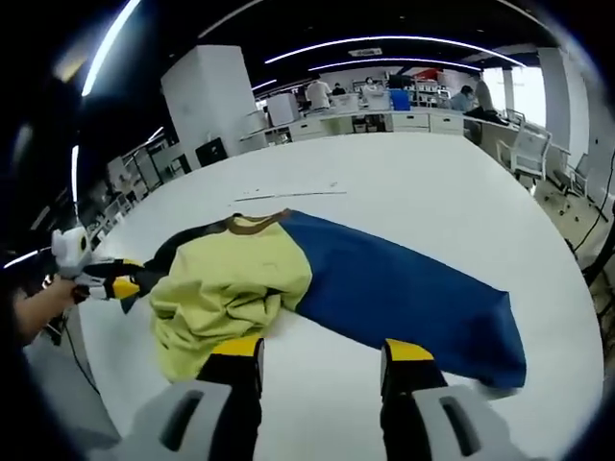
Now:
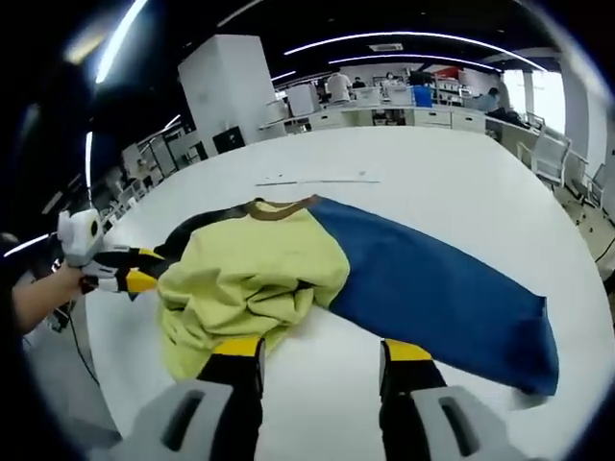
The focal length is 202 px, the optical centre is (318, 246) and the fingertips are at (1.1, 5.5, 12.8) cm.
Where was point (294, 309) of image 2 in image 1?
[265, 313]
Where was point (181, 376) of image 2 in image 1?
[174, 377]
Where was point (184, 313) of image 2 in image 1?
[173, 320]
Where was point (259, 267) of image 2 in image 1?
[235, 277]
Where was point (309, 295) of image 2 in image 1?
[277, 300]
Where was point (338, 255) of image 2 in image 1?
[304, 264]
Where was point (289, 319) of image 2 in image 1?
[261, 321]
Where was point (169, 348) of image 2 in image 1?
[162, 352]
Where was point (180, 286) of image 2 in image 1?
[169, 297]
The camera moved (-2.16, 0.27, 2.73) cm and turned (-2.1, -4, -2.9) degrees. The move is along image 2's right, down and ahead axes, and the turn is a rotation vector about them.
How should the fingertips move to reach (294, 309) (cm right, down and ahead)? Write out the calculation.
Match in image 1: (265, 313)
Lens distortion: too large to triangulate
Depth by eye ≈ 16.5 cm
Right of the camera ≈ -2.0 cm
Down from the camera ≈ 5.4 cm
From the fingertips = (right, down, depth) − fingertips = (-2.0, 5.4, 16.5) − (1.1, 5.5, 12.8) = (-3.1, -0.1, 3.7) cm
Between the fingers? no
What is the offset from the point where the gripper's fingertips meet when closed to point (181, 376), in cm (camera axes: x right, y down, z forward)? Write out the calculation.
Match in image 1: (174, 377)
Lens distortion: too large to triangulate
Depth by eye ≈ 13.8 cm
Right of the camera ≈ -14.0 cm
Down from the camera ≈ 13.4 cm
From the fingertips = (right, down, depth) − fingertips = (-14.0, 13.4, 13.8) − (1.1, 5.5, 12.8) = (-15.1, 7.9, 1.0) cm
Between the fingers? no
